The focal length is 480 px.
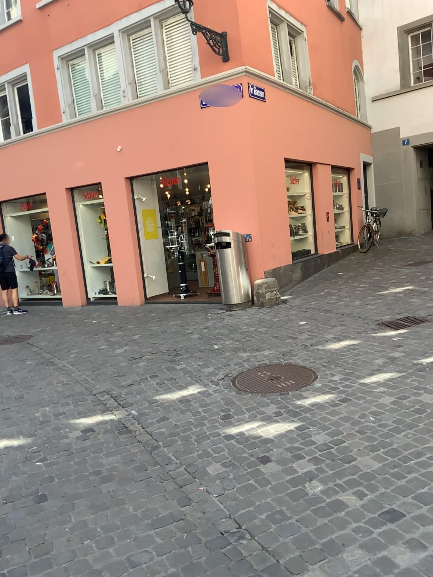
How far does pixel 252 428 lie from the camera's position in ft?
10.8

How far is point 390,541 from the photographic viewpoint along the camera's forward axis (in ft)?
6.57

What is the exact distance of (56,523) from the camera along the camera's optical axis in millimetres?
2377

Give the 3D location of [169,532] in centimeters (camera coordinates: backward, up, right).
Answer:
(-223, -114, -22)

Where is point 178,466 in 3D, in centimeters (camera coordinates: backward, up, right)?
(-286, -107, -23)

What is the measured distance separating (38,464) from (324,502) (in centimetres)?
181

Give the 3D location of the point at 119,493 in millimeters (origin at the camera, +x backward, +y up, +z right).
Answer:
(-2609, -1124, -531)

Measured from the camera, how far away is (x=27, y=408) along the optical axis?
418cm

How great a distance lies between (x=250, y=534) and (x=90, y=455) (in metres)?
1.37

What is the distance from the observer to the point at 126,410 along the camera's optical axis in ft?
12.8

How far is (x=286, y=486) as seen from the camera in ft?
8.20

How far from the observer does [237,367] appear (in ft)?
15.5

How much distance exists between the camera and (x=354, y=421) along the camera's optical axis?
10.2 ft

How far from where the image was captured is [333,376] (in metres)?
4.03

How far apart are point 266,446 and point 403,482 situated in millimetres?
870

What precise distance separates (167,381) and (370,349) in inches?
76.9
